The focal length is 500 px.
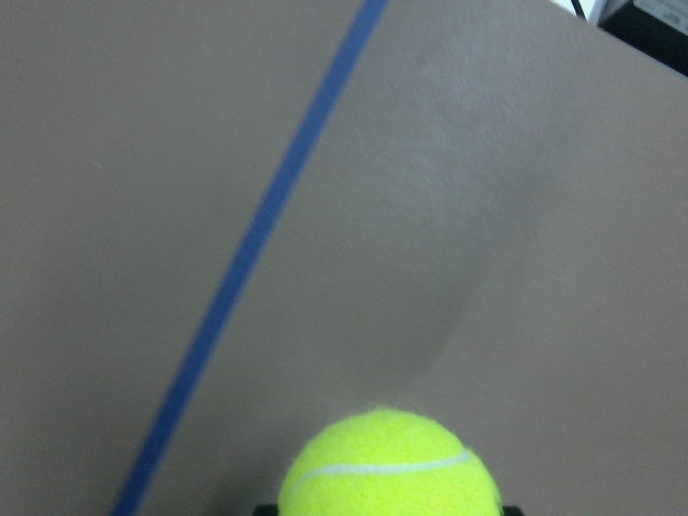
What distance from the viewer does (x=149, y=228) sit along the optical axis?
24.8 centimetres

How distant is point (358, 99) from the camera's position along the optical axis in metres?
0.258

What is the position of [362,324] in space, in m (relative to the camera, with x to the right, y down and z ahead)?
(0.009, 0.035, 0.253)

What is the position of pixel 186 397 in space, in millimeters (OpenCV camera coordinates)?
(-78, 70, 245)

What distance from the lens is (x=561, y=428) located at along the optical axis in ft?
0.840

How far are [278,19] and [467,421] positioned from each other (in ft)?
0.750

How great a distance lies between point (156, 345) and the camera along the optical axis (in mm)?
246

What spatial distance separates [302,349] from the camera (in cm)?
25.0

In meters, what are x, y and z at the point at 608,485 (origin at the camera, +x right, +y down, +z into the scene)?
(0.137, 0.119, 0.256)

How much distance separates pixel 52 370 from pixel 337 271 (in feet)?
0.485

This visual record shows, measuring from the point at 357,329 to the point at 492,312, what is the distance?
71 millimetres

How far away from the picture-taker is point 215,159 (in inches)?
9.92

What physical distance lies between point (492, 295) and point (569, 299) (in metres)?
0.041

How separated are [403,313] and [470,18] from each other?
0.527 ft

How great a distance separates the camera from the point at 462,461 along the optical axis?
0.132 metres

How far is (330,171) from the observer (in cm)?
25.5

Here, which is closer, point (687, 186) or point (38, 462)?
point (38, 462)

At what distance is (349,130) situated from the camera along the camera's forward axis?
0.842ft

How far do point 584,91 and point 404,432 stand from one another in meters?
0.221
